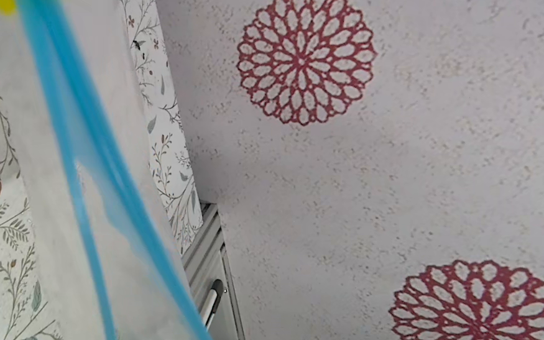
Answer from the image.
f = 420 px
[request] ok so pixel (51, 289) and pixel (225, 131), which one is further away from the camera in this shot
Tell me briefly.
[reply] Pixel (225, 131) is the more distant one.
[request] Find the depth of pixel (452, 317). Tell me briefly.
[reply] Estimated at 72.6 centimeters.
[request] Quick one: depth of pixel (529, 198)? Tell me briefly.
[reply] Pixel (529, 198) sits about 63.3 centimeters away.
